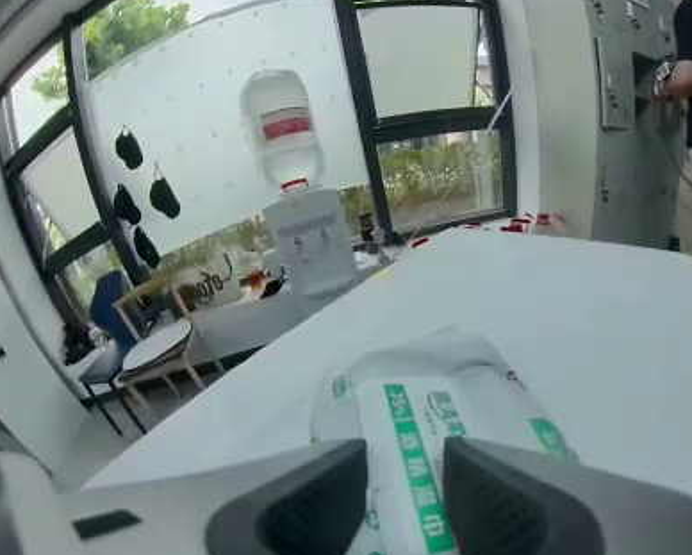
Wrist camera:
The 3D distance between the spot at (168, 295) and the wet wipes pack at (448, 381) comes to 6 feet.
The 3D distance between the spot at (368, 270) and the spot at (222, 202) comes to 3 feet.
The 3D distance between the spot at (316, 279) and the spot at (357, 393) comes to 3 feet.
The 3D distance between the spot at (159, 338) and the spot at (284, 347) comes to 5 feet.
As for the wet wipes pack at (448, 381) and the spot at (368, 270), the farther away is the spot at (368, 270).
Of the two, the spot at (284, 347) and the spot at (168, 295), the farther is the spot at (168, 295).
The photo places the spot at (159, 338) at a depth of 4 feet.
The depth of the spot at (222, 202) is 5 feet.
